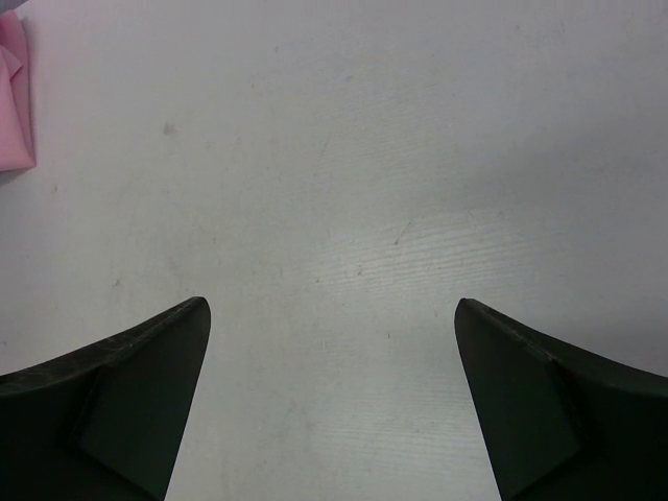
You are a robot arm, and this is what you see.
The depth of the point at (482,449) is 267 millimetres.
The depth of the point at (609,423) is 64 millimetres.
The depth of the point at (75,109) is 496 millimetres.
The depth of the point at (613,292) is 244 millimetres.
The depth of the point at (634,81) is 249 millimetres.
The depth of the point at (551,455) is 81 millimetres.
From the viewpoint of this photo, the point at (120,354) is 91 millimetres away.
